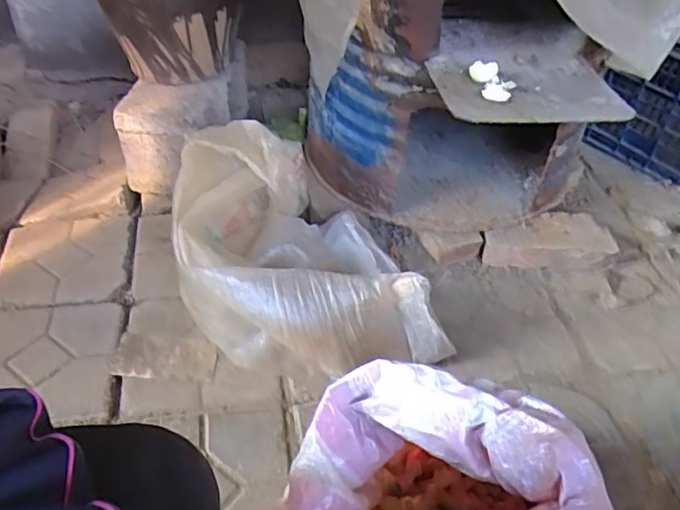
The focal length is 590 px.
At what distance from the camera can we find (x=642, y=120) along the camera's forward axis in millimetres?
1330

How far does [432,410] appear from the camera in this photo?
0.535 m

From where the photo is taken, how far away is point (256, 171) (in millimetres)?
945

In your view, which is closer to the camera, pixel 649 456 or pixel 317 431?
pixel 317 431

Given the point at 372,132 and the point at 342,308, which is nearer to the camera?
the point at 342,308

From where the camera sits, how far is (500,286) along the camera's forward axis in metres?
1.102

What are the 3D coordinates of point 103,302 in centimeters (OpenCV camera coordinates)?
(-41.1, 8.3, 100.3)

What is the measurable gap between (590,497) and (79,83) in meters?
1.512

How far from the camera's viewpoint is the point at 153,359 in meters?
0.915

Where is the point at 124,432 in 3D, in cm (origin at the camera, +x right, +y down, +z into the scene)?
(-14.3, 11.9, 38.4)

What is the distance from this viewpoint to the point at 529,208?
114.1 centimetres

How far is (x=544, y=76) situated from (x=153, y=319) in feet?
2.365

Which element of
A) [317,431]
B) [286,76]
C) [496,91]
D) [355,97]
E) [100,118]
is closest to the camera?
[317,431]

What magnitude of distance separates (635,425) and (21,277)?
1.049m

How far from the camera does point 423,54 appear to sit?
0.887 meters

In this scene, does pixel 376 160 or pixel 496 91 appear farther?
pixel 376 160

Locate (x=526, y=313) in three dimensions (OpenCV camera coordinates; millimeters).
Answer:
(324, 103, 1058)

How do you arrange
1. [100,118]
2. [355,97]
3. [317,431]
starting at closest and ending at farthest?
[317,431] → [355,97] → [100,118]

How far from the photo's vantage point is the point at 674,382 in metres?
0.966

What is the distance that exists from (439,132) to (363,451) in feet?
2.833

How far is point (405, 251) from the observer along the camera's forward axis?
1148 mm

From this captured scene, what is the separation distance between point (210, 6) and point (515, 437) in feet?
2.931

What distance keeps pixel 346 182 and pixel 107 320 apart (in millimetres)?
504
